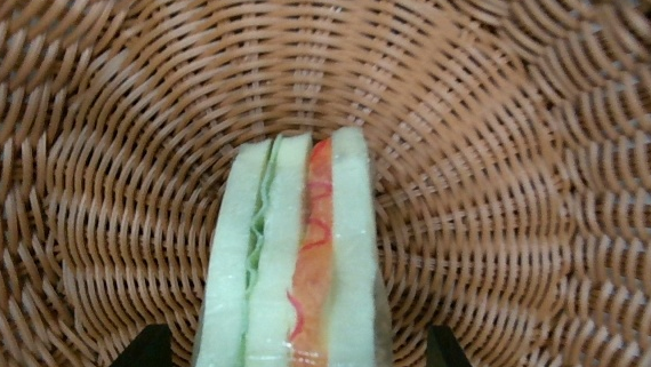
gap fingertips the sandwich located at (292, 301)	1.9 inches
